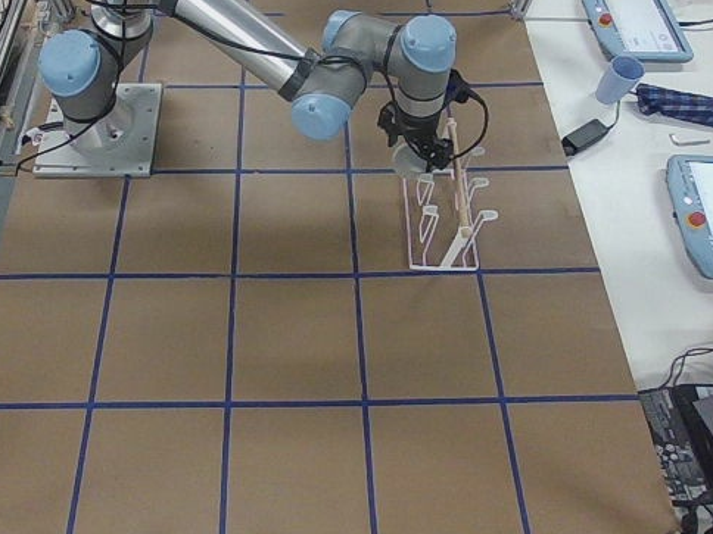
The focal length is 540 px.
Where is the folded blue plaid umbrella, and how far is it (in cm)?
(675, 103), 130.9 cm
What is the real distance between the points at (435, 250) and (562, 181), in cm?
33.5
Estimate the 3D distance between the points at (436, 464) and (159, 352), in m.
0.514
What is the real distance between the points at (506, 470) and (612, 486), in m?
0.167
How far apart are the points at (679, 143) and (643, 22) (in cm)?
38.5
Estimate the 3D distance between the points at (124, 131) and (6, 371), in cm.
52.6
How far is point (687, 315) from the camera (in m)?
1.092
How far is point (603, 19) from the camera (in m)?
1.452
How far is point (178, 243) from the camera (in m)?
1.096
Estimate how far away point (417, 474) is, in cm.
89.0
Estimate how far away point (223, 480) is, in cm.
88.7
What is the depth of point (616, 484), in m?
0.877
